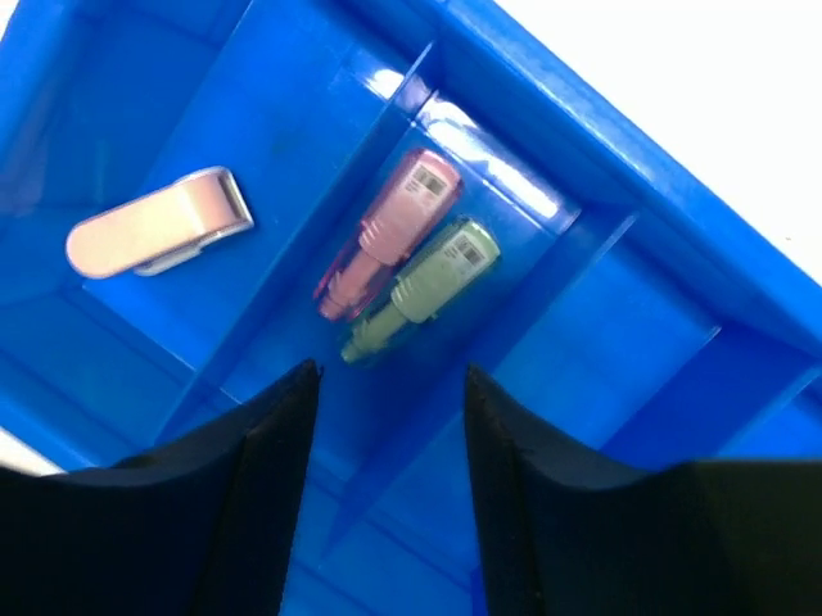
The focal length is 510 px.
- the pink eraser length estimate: 7 centimeters.
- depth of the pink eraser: 18 centimeters.
